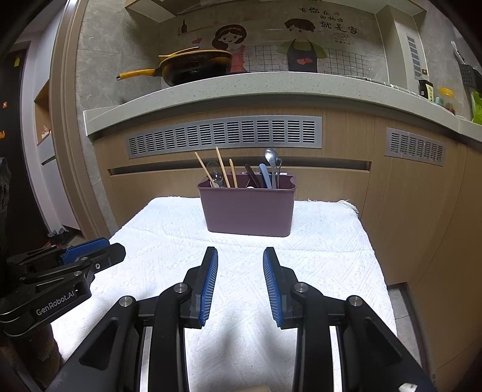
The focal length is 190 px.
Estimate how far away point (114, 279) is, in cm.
26.9
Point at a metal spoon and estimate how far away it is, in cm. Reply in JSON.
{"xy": [270, 154], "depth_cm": 37.4}
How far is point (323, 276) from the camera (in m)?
0.257
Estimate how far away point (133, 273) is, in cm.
28.7
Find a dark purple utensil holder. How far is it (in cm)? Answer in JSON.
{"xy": [241, 210], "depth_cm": 35.2}
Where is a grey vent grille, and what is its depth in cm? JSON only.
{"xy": [253, 131], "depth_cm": 43.3}
